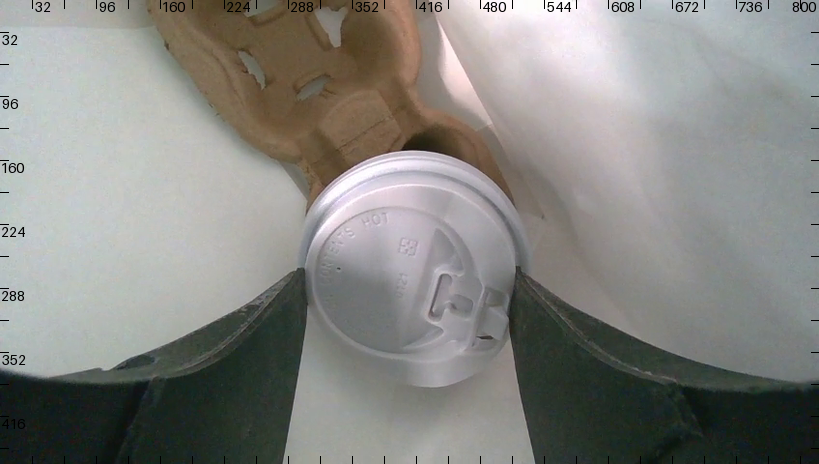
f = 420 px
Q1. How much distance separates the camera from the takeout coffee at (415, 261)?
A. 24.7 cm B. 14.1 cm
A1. B

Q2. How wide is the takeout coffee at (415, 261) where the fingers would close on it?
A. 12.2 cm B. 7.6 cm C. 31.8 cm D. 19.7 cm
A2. B

